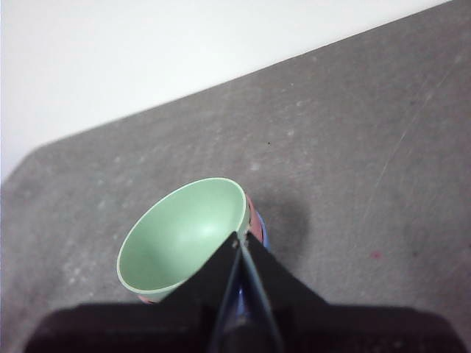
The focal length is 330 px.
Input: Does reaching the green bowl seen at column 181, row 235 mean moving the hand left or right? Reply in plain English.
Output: Going by the photo, left.
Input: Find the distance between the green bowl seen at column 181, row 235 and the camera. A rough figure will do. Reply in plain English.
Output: Roughly 0.39 m from the viewpoint.
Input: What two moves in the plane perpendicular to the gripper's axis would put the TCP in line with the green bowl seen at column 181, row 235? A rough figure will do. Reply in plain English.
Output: Go 0.07 m to the left and 0.14 m down.
